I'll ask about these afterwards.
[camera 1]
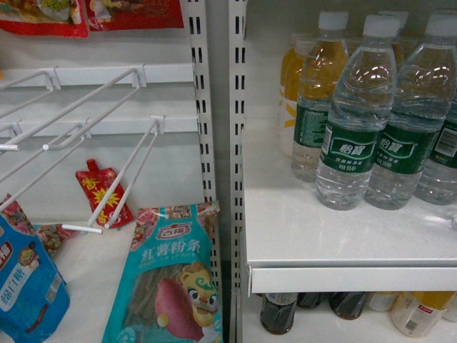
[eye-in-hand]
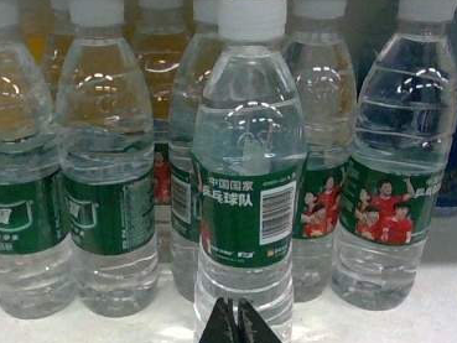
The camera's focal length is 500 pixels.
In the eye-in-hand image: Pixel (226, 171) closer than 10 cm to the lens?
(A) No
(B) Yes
(A) No

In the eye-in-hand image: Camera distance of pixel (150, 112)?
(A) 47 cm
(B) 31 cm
(B) 31 cm

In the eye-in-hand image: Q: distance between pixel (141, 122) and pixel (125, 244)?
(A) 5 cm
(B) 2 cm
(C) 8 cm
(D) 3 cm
(C) 8 cm

